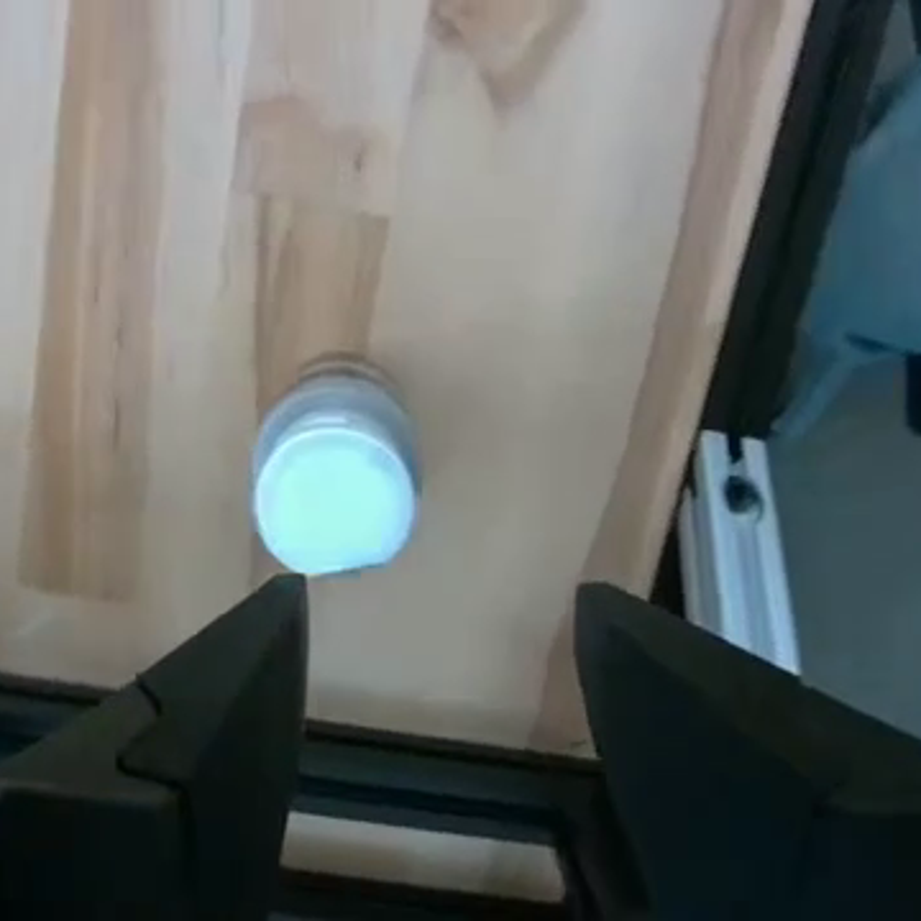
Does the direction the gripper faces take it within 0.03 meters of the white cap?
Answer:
Yep
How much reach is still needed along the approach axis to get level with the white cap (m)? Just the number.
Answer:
0.033
